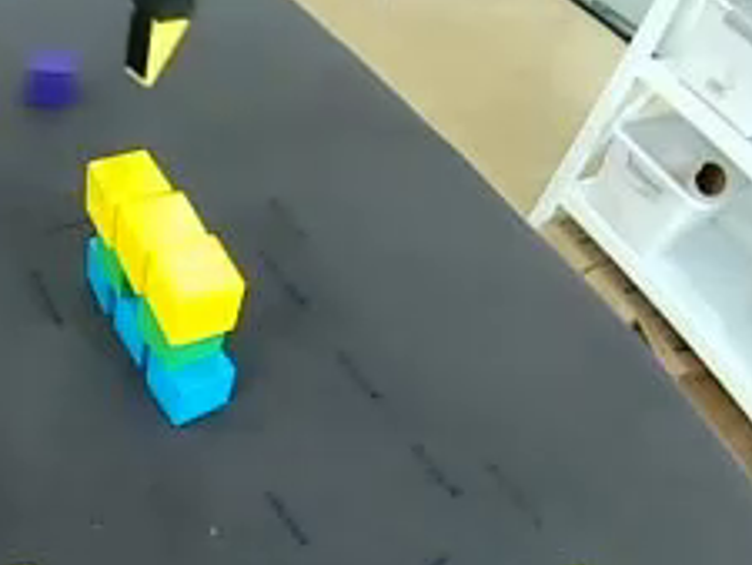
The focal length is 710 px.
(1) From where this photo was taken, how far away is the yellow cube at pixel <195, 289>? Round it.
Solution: It's 28 centimeters away.
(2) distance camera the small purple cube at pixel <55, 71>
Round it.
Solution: 44 centimeters or so.
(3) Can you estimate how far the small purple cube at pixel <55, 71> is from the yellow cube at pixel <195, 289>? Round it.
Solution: I get 27 centimeters.
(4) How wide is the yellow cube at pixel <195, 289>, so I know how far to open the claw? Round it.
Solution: Somewhere near 4 centimeters.
